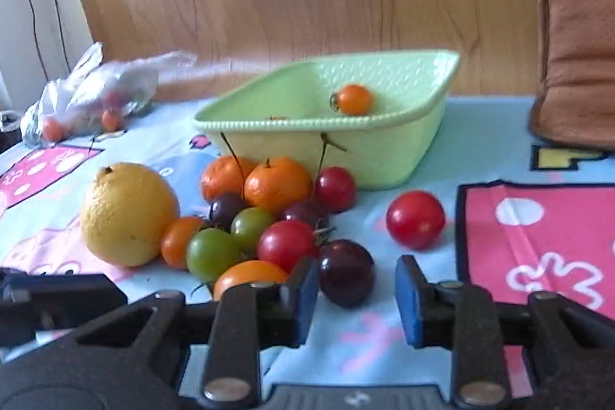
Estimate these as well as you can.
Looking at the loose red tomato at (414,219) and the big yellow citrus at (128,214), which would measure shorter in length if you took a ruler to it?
The loose red tomato

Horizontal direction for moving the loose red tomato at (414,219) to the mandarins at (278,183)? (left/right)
Left

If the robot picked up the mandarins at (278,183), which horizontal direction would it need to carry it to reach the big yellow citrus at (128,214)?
Left

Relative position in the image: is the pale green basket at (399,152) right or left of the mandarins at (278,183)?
Right

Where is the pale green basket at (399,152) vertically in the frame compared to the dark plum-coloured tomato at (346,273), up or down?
Up

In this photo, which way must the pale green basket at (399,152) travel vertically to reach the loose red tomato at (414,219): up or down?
Down

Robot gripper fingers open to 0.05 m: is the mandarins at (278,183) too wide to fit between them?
No

